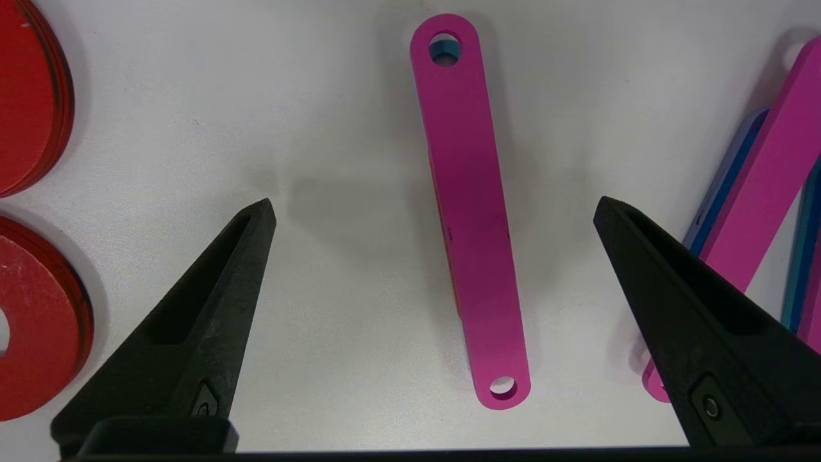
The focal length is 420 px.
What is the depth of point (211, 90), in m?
0.122
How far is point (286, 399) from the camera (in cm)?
14.9
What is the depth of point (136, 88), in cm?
12.0
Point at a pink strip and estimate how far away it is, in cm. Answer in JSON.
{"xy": [451, 88], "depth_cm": 11.7}
